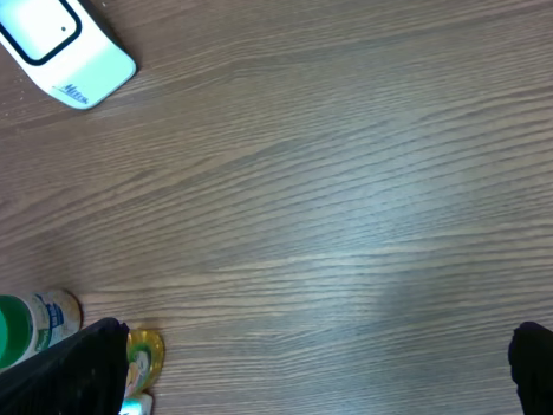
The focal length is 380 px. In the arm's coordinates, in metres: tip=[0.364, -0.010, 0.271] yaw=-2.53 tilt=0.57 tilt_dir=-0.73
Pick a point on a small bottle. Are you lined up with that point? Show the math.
Small bottle: pixel (10, 326)
Going straight down, the gripper lands at: (372, 271)
Error right in the image ≈ -0.317 m
Error up in the image ≈ -0.049 m
Image right, in the arm's axes = (cos(yaw), sin(yaw)) = (cos(-2.53), sin(-2.53)) = (-0.819, -0.574)
Image up, in the arm's axes = (-sin(yaw), cos(yaw)) = (0.574, -0.819)
Move = error right × image right + error up × image up = -0.317 × (-0.819, -0.574) + (-0.049) × (0.574, -0.819) = (0.231, 0.222) m
New position = tip + move = (0.364, -0.010) + (0.231, 0.222) = (0.595, 0.212) m
Distance to move = √(0.231² + 0.222²) = 0.320 m
Lined up (within 0.02 m)? 0.320 ≥ 0.02, so no
